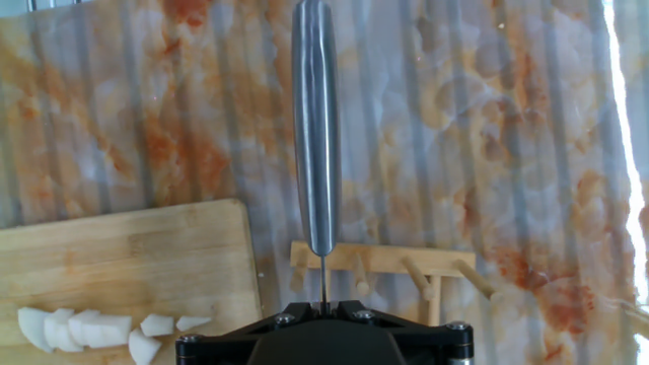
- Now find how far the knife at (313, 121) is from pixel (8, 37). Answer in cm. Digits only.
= 38
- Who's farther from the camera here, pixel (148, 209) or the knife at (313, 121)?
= pixel (148, 209)
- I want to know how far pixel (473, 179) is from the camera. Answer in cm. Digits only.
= 40
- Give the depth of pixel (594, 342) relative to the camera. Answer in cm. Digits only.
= 41
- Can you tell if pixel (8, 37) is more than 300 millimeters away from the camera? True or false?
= true
